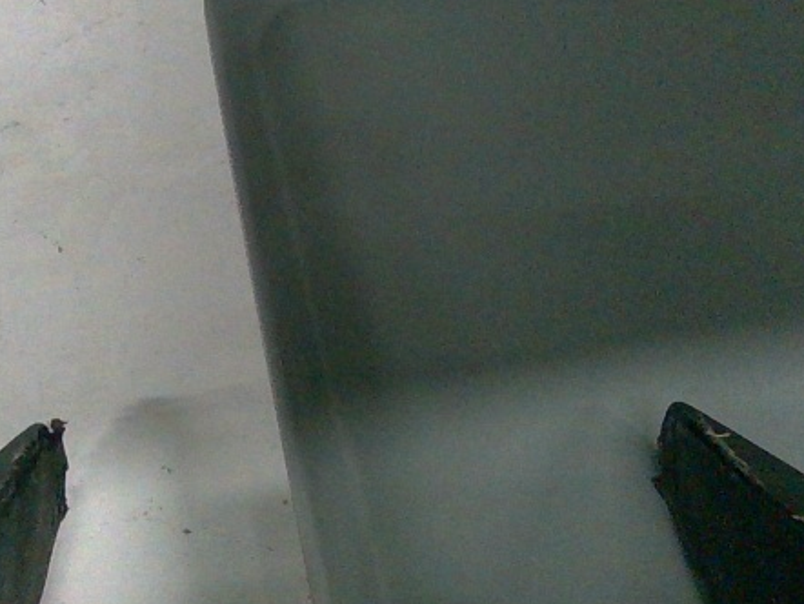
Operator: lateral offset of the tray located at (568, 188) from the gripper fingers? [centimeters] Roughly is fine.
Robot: right 4 cm
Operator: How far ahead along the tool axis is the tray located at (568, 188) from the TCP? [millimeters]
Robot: 50 mm
